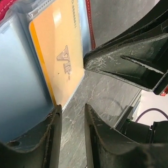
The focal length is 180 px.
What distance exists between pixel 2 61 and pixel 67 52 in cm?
5.7

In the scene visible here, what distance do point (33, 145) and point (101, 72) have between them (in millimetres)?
127

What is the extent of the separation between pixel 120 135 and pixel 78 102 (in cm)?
12.4

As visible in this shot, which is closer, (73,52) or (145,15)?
(73,52)

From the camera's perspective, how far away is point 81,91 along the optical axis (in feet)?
0.694

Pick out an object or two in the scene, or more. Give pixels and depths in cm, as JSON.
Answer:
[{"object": "orange credit card", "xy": [58, 53], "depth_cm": 12.7}]

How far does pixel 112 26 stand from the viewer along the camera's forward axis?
265 millimetres

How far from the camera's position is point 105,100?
30.5 centimetres

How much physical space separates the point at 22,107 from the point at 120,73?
113 millimetres

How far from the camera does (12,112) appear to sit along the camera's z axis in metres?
0.109

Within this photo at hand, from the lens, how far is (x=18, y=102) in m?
0.112

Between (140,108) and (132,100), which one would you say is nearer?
(132,100)

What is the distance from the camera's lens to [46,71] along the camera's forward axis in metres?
0.120

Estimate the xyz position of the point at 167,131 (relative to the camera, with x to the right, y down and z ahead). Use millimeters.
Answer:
(186, 107, 413)

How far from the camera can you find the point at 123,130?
45.4 centimetres

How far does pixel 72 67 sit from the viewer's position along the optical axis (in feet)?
0.514

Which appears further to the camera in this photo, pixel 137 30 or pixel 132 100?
pixel 132 100

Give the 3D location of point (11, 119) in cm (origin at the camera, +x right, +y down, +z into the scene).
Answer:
(-4.4, 2.2, 11.0)
